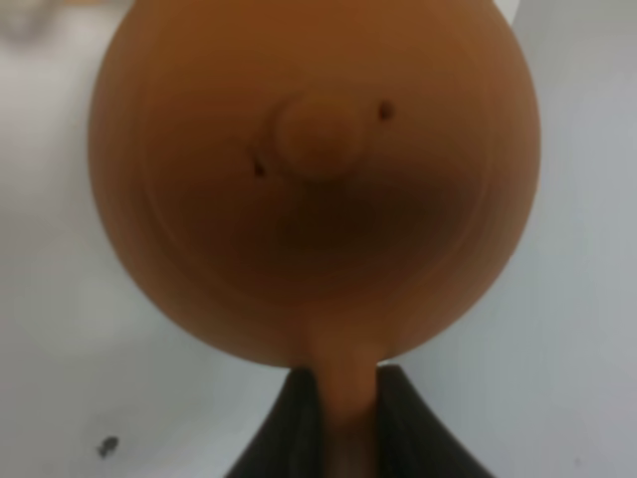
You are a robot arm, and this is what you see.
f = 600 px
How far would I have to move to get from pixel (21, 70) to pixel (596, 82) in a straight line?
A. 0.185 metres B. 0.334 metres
B.

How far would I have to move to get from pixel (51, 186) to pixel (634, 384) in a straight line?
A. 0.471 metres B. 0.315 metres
B.

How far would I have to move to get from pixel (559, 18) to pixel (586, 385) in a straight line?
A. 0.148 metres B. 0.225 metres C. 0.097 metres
B.

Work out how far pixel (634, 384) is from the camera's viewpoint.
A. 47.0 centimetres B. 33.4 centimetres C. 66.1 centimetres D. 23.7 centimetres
B.

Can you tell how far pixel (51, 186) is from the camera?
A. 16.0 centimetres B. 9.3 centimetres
A.

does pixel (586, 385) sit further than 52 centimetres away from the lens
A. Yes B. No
B.

